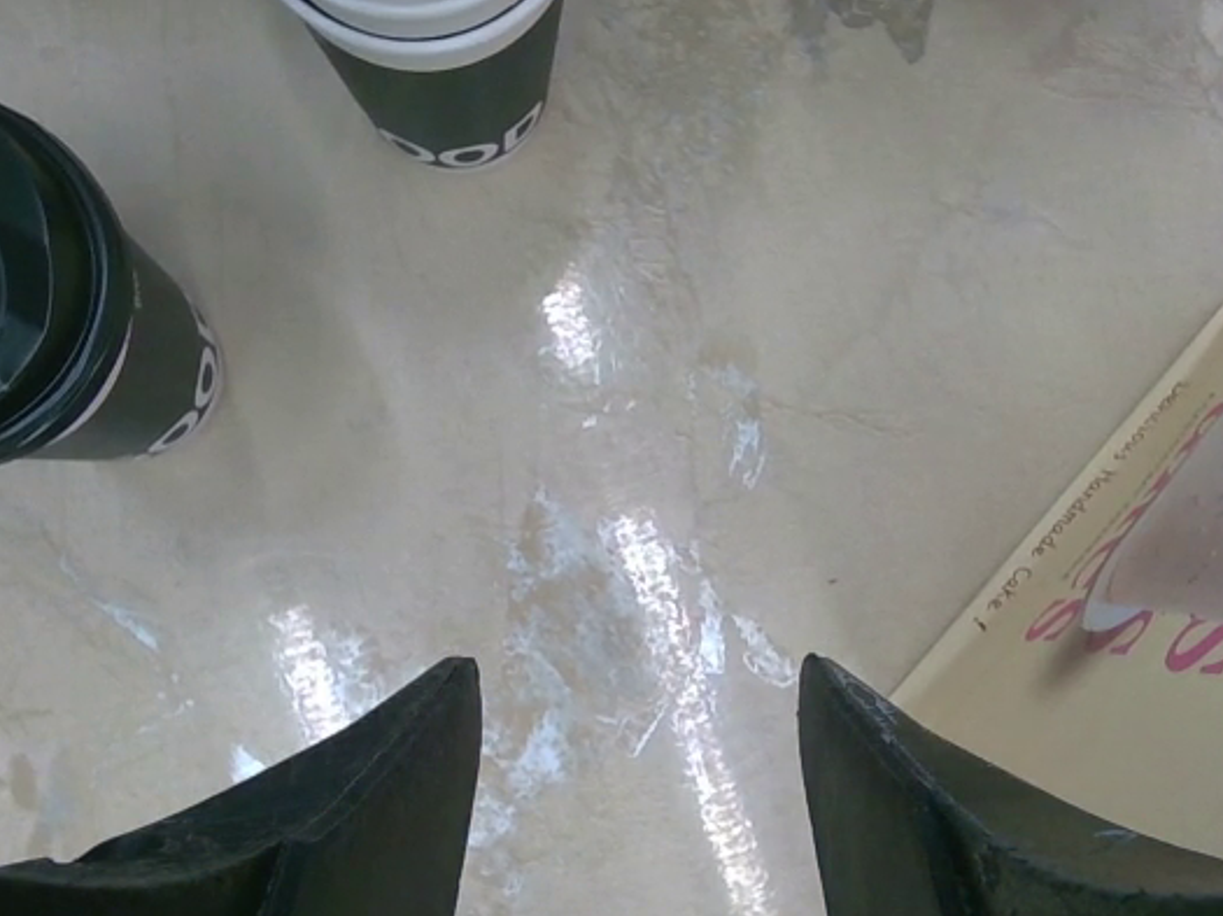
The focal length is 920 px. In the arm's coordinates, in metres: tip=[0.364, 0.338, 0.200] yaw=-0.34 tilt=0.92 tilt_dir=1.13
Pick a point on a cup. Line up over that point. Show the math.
Cup: pixel (450, 85)
Where the gripper would land: (584, 633)
Offset right in the picture ≈ -0.041 m
Offset up in the picture ≈ 0.151 m
Picture right, in the arm's axes = (cos(yaw), sin(yaw)) = (cos(-0.34), sin(-0.34)) = (0.943, -0.333)
Picture up, in the arm's axes = (-sin(yaw), cos(yaw)) = (0.333, 0.943)
Move = offset right * picture right + offset up * picture up = -0.041 * (0.943, -0.333) + 0.151 * (0.333, 0.943) = (0.012, 0.156) m
Goal = tip + move = (0.364, 0.338) + (0.012, 0.156) = (0.376, 0.494) m
Distance to move = sqrt(0.012^2 + 0.156^2) = 0.156 m
Lined up before the move (within 0.02 m)? 0.156 >= 0.02, so no
